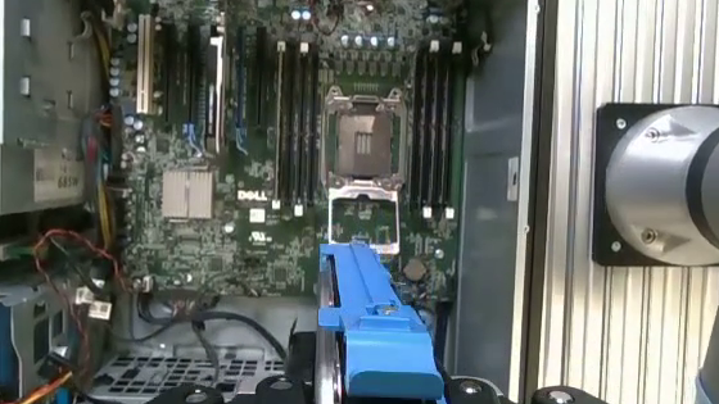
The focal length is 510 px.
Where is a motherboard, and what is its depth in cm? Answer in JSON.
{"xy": [290, 108], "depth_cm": 46.1}
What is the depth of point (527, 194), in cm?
32.7
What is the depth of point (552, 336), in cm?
50.8
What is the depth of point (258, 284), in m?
0.474
